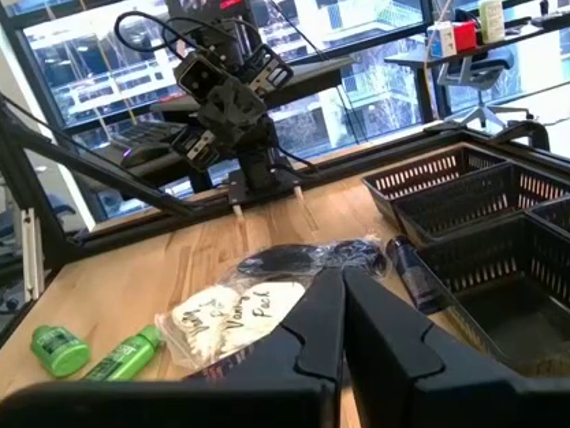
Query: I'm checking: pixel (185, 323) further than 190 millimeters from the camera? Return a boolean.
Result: True
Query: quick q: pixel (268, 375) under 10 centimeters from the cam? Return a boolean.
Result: True
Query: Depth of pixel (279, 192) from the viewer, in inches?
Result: 29.7 inches
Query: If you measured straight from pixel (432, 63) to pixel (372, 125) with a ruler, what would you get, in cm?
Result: 136.1 centimeters
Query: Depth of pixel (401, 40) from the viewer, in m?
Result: 3.450 meters
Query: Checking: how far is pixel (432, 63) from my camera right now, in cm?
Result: 229.7 centimeters
